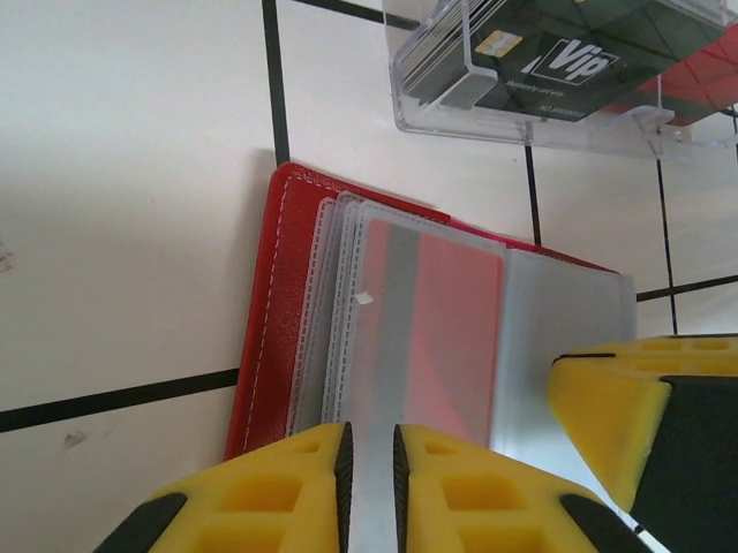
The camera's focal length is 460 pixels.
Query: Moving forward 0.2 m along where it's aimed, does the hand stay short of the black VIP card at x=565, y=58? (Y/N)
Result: N
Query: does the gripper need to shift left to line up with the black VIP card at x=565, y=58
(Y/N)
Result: N
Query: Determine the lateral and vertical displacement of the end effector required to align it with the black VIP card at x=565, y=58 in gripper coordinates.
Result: right: 0.057 m; up: 0.071 m
